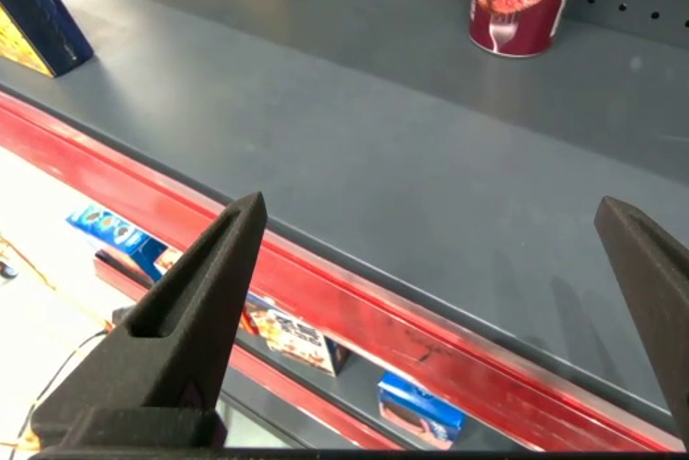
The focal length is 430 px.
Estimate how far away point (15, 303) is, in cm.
122.1
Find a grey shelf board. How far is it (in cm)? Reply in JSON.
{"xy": [436, 155], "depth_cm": 29.8}
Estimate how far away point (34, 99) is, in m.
0.316
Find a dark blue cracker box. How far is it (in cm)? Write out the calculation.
Position in the image: (412, 407)
Edges: (379, 390), (457, 434)
Size in the image = √((457 − 379)² + (434 − 390)²) = 90 px
True size ≈ 9.9 cm
Distance = focal length × true size ÷ size in the image = 430 × 9.9 ÷ 90 = 47.3 cm
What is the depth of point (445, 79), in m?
0.350
